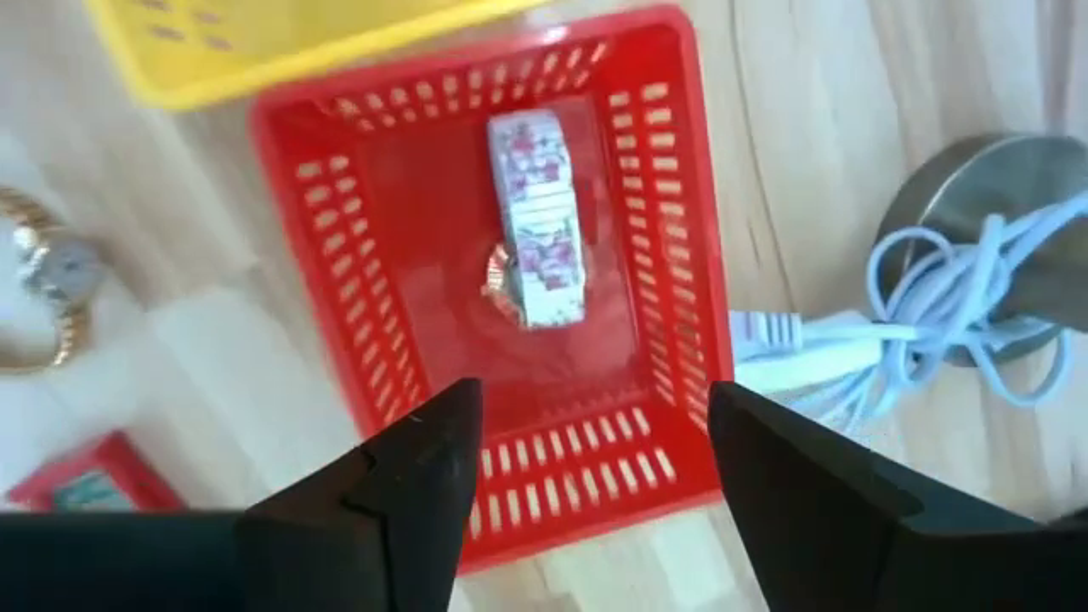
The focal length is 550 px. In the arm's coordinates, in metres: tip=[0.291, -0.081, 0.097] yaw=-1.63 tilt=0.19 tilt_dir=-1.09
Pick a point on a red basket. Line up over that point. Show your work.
Red basket: pixel (371, 133)
Spot straight below the gripper: (540, 304)
Offset right in the image ~ -0.053 m
Offset up in the image ~ 0.054 m
Image right, in the arm's axes = (cos(yaw), sin(yaw)) = (cos(-1.63), sin(-1.63)) = (-0.059, -0.998)
Image up, in the arm's axes = (-sin(yaw), cos(yaw)) = (0.998, -0.059)
Move = offset right * image right + offset up * image up = -0.053 * (-0.059, -0.998) + 0.054 * (0.998, -0.059) = (0.057, 0.050) m
New position = tip + move = (0.291, -0.081) + (0.057, 0.050) = (0.348, -0.031) m
Length of the move = sqrt(0.057**2 + 0.050**2) = 0.076 m
Lined up before moving (within 0.02 m)? 0.076 >= 0.02, so no
